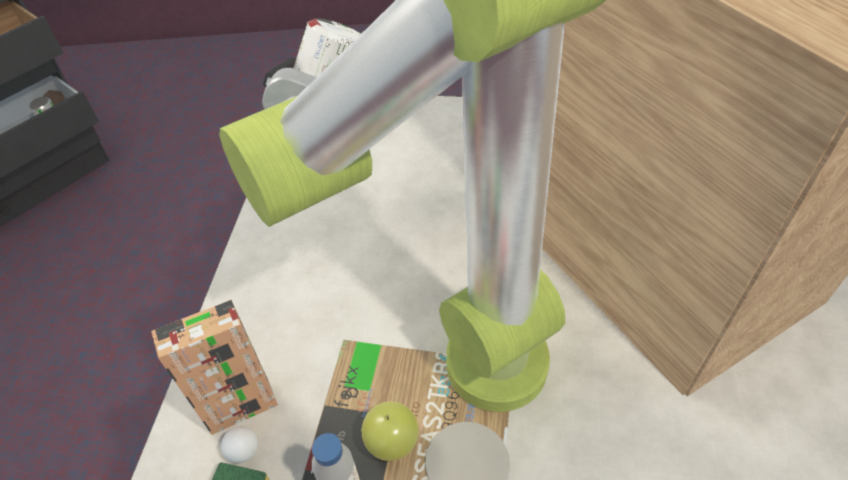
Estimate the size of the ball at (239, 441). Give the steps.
Real size ≈ 4.1 cm
Edges: (239, 426), (239, 462)
Size in pixels = 462 − 426 = 36 px
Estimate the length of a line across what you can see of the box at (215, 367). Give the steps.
Real size ≈ 8.9 cm
Edges: (177, 385), (254, 350)
Size in pixels = √((254 − 177)² + (385 − 350)²) = 85 px
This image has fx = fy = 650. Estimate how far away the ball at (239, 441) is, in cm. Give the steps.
Distance from the camera = focal length × real size / size in pixels = 650 × 4.1 / 36 = 74.0 cm
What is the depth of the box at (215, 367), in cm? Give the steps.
Distance from the camera = focal length × real size / size in pixels = 650 × 8.9 / 85 = 68.1 cm
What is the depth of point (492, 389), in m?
0.802
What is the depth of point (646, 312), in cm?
81.8
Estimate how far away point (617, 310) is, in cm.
87.6
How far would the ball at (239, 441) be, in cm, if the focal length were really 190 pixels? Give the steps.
Distance from the camera = focal length × real size / size in pixels = 190 × 4.1 / 36 = 21.6 cm
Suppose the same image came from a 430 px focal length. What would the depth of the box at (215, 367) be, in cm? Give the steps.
Distance from the camera = focal length × real size / size in pixels = 430 × 8.9 / 85 = 45.0 cm
